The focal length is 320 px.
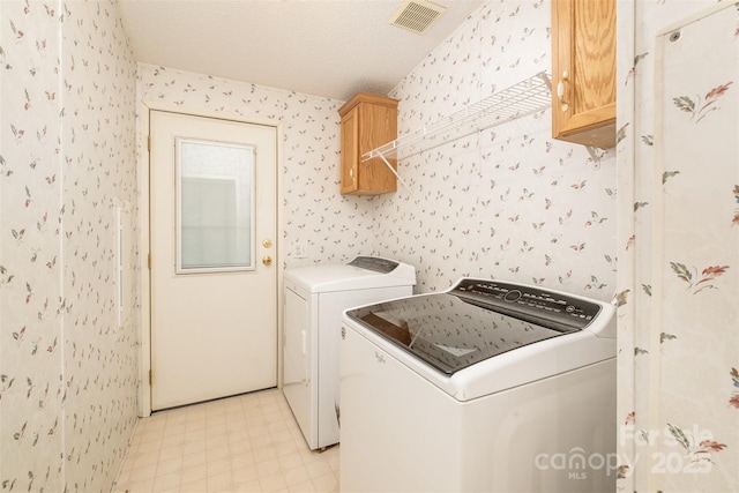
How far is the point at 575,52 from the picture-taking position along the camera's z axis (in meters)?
0.97

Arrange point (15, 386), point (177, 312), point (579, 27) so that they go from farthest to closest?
1. point (177, 312)
2. point (579, 27)
3. point (15, 386)

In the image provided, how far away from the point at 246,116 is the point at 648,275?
2.69 metres

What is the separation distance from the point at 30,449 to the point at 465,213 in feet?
6.26

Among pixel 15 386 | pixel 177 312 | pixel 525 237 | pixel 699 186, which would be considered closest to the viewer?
pixel 699 186

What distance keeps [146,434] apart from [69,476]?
3.93ft

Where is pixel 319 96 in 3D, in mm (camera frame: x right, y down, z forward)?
(-431, -1289, 2779)

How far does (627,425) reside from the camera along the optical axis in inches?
22.8

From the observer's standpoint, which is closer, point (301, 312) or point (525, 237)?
point (525, 237)

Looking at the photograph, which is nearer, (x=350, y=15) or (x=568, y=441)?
(x=568, y=441)

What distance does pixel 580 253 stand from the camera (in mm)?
1302

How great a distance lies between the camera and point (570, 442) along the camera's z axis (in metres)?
0.96

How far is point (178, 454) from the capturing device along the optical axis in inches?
76.0

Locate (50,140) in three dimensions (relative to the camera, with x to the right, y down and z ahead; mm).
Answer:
(-976, -325, 989)

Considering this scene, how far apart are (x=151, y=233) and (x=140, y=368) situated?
0.98 metres

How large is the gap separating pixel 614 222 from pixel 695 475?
91 cm

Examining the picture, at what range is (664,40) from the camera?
0.52 metres

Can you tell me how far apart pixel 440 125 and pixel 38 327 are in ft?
6.67

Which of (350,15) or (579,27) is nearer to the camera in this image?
(579,27)

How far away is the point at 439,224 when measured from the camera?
209cm

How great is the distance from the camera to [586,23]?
0.94 m

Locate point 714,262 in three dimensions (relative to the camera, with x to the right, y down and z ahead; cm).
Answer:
(51, 2, 48)

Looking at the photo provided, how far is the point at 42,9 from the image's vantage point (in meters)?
0.94
